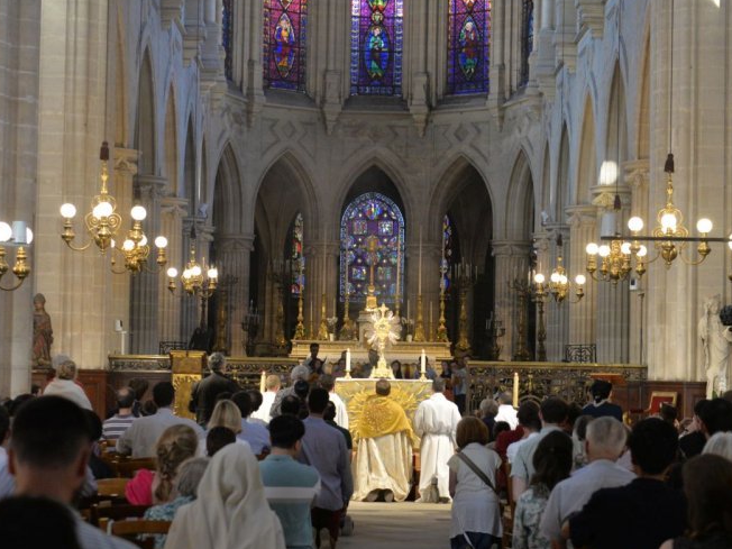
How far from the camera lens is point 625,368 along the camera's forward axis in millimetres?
28570

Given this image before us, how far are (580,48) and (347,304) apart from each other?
46.1 feet

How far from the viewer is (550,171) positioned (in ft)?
139

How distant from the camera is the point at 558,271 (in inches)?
1352

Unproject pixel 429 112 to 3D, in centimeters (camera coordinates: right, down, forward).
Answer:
(187, -476, 4948)

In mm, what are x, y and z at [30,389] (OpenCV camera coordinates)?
(-4153, 1420, 20765)

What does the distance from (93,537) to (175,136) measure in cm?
3448

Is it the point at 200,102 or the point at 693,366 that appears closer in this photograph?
the point at 693,366

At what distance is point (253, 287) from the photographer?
50743 millimetres

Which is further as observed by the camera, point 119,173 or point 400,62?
point 400,62

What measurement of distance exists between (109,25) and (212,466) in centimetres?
2069

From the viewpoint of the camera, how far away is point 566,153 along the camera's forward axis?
41202mm

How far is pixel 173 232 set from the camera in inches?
1502

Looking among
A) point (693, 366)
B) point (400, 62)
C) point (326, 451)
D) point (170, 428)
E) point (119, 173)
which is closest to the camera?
point (170, 428)

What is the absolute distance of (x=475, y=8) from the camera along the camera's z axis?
49790 millimetres

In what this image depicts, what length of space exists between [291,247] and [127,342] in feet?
58.6

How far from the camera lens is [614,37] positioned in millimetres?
34020

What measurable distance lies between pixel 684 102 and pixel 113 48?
929 centimetres

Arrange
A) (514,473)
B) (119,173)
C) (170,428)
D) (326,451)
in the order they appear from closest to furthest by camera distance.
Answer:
(170,428) → (514,473) → (326,451) → (119,173)

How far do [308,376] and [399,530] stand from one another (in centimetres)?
555

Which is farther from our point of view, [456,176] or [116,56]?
[456,176]

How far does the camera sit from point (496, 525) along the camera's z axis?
14263 mm

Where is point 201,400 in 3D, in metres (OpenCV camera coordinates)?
(-1.31, 1.00, 13.34)
